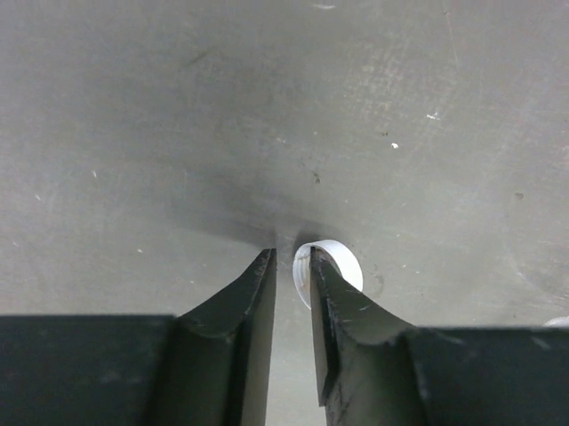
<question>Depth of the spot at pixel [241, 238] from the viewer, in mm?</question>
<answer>152</answer>
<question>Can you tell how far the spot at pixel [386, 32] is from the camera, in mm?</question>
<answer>112</answer>
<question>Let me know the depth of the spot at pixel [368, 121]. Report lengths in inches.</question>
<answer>5.0</answer>
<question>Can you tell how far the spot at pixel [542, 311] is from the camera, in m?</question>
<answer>0.174</answer>
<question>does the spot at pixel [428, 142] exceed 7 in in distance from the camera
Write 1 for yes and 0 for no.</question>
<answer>0</answer>
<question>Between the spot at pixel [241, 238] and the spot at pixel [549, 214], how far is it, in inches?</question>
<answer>5.2</answer>
